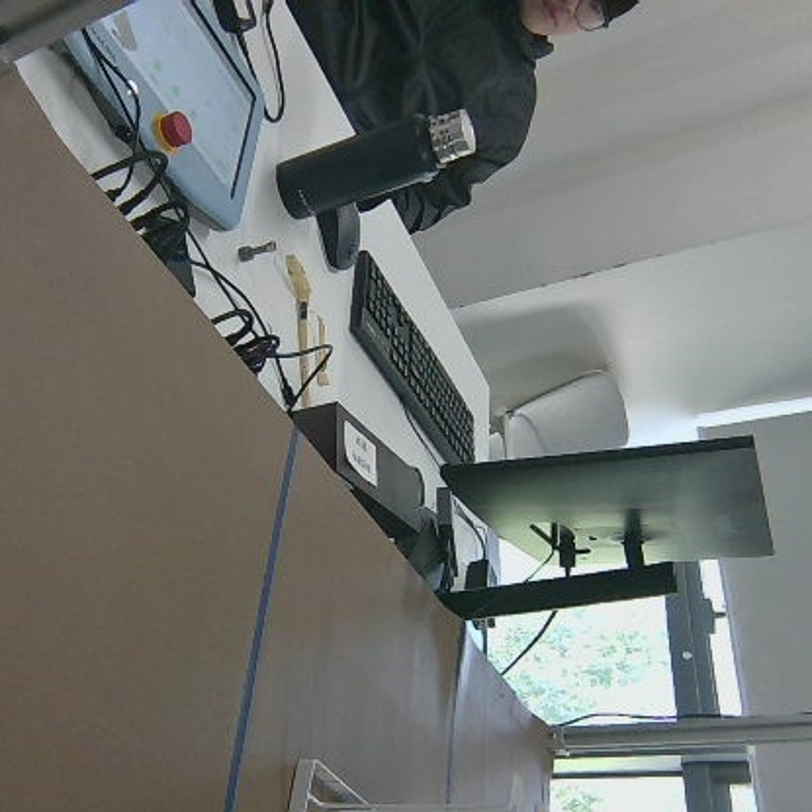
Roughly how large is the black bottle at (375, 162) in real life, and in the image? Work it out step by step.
Actual size: about 22.9 cm
Edge pixels: (283, 195), (473, 129)
Size in the image = sqrt((473 - 283)^2 + (195 - 129)^2) = 201 px
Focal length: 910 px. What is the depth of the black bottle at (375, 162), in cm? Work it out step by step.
Depth = focal length * actual size / size in the image = 910 * 22.9 / 201 = 103.7 cm
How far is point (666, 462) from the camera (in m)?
0.91
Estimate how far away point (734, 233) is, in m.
2.10
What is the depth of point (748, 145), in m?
2.18
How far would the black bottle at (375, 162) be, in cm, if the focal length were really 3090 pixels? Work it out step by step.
Depth = focal length * actual size / size in the image = 3090 * 22.9 / 201 = 352.0 cm
